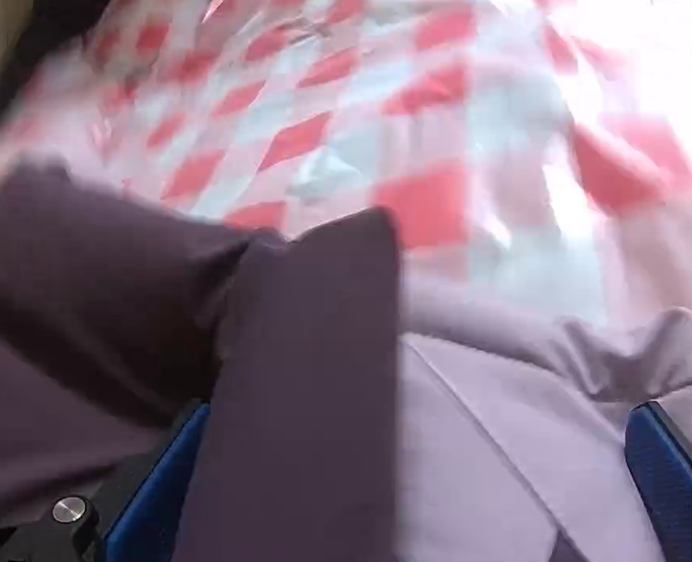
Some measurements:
Which is nearer to us in this shot, the spot at pixel (559, 515) or the spot at pixel (88, 96)? Answer: spot at pixel (559, 515)
Which sits in front relative to the camera, the spot at pixel (494, 450) or the spot at pixel (89, 89)? Answer: spot at pixel (494, 450)
How far does the camera sit from the spot at pixel (406, 82)? (in meters) Just the number. Answer: 0.339
how far the spot at pixel (494, 450) from the spot at pixel (406, 82)
(in meters) Just the number. Answer: 0.297
Find the depth of the spot at pixel (334, 20). (in meters) Just the number. Answer: 0.477
